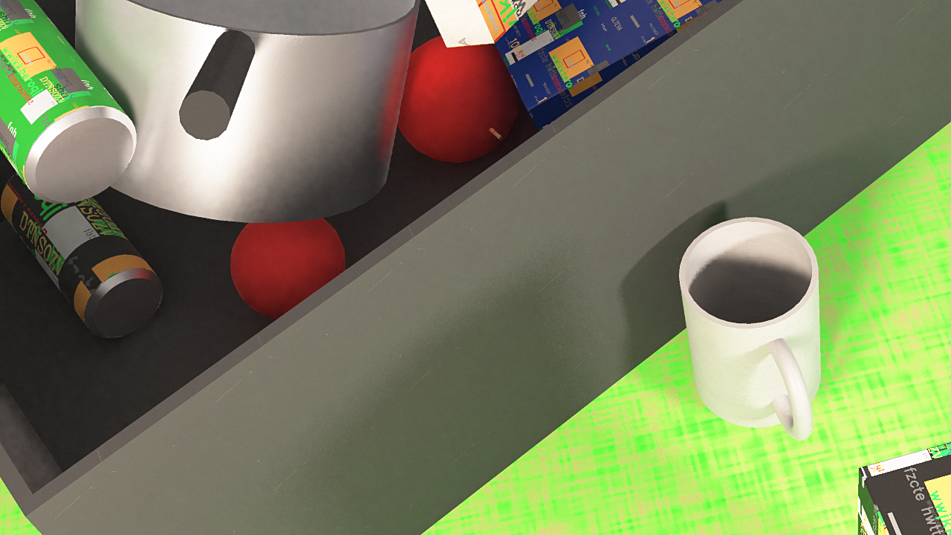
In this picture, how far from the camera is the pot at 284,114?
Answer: It's 83.1 cm away.
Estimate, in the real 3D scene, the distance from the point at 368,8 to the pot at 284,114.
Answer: Looks like 16.4 cm.
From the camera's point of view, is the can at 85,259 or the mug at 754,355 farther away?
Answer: The can is further away.
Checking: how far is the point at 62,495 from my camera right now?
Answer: Maybe 63.8 cm.
